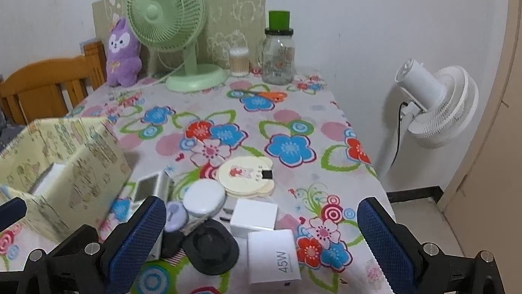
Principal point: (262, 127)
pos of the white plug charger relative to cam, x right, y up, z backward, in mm (-7, -86, -230)
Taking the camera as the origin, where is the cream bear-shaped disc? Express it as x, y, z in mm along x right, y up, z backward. (-19, -59, -296)
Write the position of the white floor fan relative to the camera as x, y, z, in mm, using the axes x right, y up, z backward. (512, 84, -536)
